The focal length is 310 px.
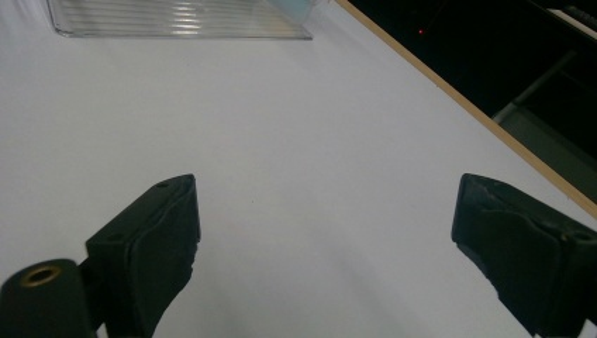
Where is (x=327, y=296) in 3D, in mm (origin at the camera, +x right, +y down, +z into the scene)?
(16, 68, 163)

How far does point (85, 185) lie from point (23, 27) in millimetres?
141

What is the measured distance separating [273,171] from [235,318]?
0.095m

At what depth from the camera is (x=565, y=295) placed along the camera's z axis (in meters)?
0.060

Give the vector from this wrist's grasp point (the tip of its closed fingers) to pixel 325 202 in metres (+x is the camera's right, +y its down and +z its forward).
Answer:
(0.010, 0.016, 0.093)

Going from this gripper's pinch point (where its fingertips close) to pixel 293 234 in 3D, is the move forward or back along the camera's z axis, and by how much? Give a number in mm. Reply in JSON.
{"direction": "forward", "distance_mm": 68}

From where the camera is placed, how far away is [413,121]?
12.66 inches

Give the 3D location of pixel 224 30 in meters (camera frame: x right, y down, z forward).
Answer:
(-0.072, -0.136, 0.299)

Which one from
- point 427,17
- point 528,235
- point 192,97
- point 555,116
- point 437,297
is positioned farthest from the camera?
point 427,17

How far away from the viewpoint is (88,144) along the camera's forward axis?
6.65 inches

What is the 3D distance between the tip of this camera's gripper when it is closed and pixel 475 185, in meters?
0.049

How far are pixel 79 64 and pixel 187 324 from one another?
7.27 inches

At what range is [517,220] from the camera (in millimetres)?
70

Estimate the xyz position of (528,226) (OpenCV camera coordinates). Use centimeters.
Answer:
(5.1, 1.3, 6.7)

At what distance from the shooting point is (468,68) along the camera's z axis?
1434mm

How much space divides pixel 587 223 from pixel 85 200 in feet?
1.450

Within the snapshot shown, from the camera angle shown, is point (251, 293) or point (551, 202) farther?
point (551, 202)

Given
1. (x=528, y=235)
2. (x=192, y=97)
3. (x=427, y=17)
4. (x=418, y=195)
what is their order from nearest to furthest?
(x=528, y=235)
(x=192, y=97)
(x=418, y=195)
(x=427, y=17)

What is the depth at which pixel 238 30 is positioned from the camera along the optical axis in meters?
0.309

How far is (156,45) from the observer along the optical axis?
0.247m

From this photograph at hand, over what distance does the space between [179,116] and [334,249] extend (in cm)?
13.5

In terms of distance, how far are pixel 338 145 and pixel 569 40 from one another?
95.9cm

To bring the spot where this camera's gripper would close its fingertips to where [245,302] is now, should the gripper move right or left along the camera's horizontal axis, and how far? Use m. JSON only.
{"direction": "left", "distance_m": 0.034}

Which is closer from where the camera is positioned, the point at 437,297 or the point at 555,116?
the point at 437,297

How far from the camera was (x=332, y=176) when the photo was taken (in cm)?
22.4

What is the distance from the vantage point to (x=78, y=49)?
0.212 meters
